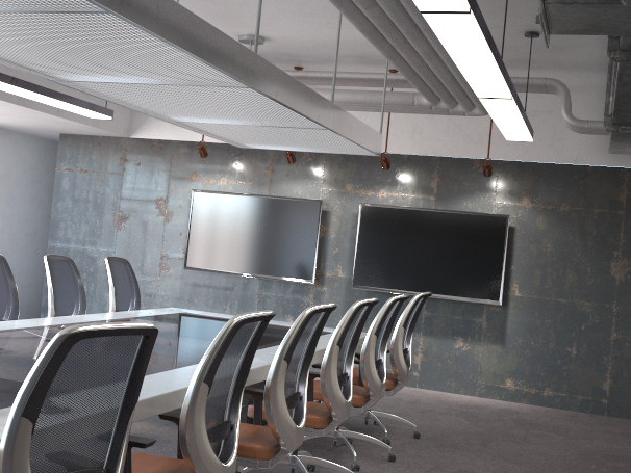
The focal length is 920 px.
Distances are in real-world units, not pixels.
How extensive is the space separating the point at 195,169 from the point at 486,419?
4.57 m

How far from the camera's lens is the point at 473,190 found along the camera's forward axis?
10.0m

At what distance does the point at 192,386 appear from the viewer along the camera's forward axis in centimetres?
346

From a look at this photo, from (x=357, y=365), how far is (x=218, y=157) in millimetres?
2932

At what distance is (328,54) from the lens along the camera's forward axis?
9.21 metres

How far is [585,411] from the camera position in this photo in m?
9.65

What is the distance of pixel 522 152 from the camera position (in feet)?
32.6

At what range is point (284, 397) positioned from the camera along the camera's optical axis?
14.5ft

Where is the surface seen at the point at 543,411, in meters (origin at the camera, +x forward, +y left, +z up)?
(9.48, -2.28, -1.76)

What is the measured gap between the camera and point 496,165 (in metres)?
9.99

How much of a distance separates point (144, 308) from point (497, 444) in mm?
5114

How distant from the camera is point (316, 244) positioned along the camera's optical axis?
34.1 feet

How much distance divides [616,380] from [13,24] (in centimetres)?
742

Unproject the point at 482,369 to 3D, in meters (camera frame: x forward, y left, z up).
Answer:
(9.96, -1.77, -1.41)

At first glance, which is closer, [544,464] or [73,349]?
[73,349]

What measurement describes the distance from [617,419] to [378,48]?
17.0ft

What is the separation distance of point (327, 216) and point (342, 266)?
0.59m

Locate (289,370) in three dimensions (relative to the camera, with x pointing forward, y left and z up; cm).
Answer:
(466, 13, -68)

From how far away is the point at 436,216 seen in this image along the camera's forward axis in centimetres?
1003

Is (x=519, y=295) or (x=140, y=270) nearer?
(x=519, y=295)

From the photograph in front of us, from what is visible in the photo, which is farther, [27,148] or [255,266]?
[27,148]

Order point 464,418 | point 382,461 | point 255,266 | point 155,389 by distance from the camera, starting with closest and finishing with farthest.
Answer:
1. point 155,389
2. point 382,461
3. point 464,418
4. point 255,266

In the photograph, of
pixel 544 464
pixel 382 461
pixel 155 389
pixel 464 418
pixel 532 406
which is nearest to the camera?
pixel 155 389
